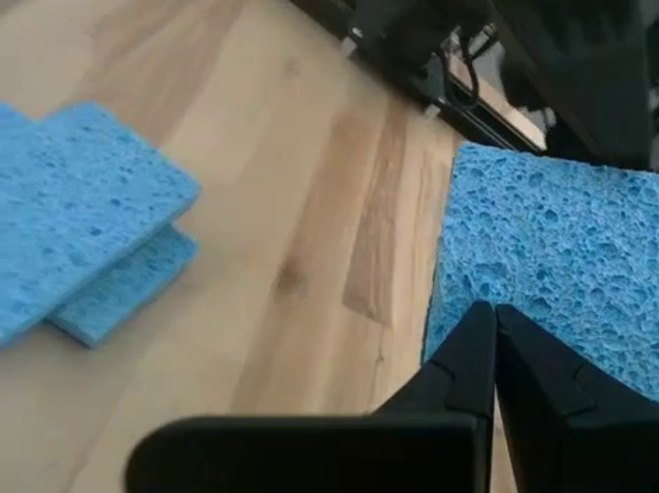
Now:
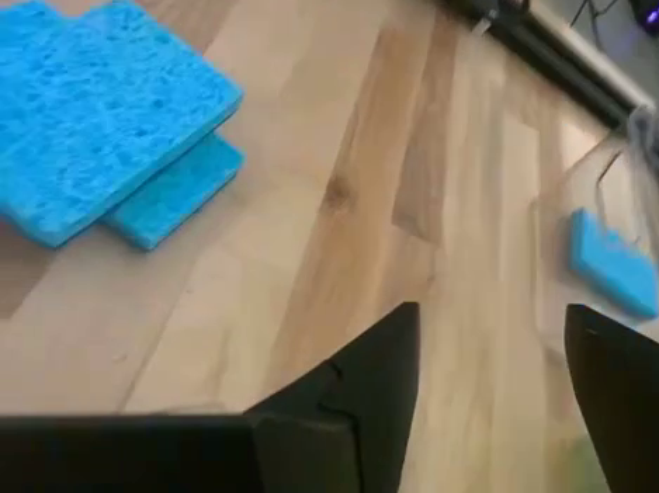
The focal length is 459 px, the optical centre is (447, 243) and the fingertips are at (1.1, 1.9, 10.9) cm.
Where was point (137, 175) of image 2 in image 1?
[85, 275]
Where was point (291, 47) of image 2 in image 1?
[250, 134]
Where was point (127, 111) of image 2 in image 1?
[82, 211]
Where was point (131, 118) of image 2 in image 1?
[86, 218]
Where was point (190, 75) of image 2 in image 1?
[149, 172]
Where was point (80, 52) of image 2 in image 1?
[39, 154]
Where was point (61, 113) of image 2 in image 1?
[15, 215]
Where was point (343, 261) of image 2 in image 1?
[292, 348]
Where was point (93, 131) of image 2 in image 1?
[46, 232]
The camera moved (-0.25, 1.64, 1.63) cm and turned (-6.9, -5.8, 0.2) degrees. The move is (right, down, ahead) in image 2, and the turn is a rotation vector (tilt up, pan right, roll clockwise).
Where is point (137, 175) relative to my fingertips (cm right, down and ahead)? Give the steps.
In image 1: (85, 275)
Lens distortion: small
With the camera's turn undone = (85, 275) rotated by (6.9, 5.8, -0.2) degrees = (155, 220)
Shift in y = 220 - 175 = 45 px
Pixels from centre = 220 - 243 = -23 px
Depth = (focal length * move down - pixels from centre * move ahead) / shift = (459 * 1.64 - (-23) * 1.63) / 45 = (752.76 - (-37.49)) / 45 = 790.25 / 45 = 17.6 cm
Right of the camera ~ -12.1 cm
Down from the camera ~ -2.6 cm
From the fingertips = (right, down, depth) - fingertips = (-12.1, -2.6, 17.6) - (1.1, 1.9, 10.9) = (-13.2, -4.5, 6.7) cm
Would the fingertips close on that exact spot? no
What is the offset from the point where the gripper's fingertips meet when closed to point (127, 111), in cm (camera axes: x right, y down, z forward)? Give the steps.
In image 1: (82, 211)
Lens distortion: small
With the camera's turn undone = (82, 211) rotated by (6.9, 5.8, -0.2) degrees = (148, 160)
Shift in y = 160 - 111 = 49 px
Pixels from centre = 160 - 243 = -83 px
Depth = (focal length * move down - pixels from centre * move ahead) / shift = (459 * 1.64 - (-83) * 1.63) / 49 = (752.76 - (-135.29)) / 49 = 888.05 / 49 = 18.1 cm
Right of the camera ~ -12.8 cm
Down from the camera ~ -5.3 cm
From the fingertips = (right, down, depth) - fingertips = (-12.8, -5.3, 18.1) - (1.1, 1.9, 10.9) = (-13.9, -7.2, 7.2) cm
Would the fingertips close on that exact spot? no
